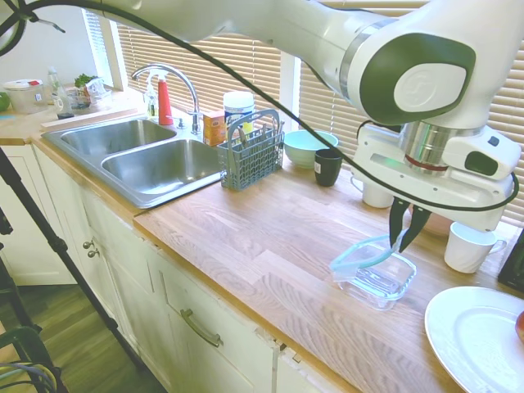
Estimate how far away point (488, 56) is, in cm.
29.9
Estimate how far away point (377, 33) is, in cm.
29.2
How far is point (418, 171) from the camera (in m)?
0.414
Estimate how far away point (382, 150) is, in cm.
43.4
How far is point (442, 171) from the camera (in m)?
0.390
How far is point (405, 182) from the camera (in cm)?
43.0
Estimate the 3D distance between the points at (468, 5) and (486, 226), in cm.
24.2
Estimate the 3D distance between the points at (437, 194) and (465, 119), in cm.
10.6
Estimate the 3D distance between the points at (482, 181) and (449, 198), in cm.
4.8
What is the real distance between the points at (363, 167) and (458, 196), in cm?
12.7
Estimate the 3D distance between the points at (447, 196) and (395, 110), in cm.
16.5
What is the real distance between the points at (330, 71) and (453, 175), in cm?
19.3
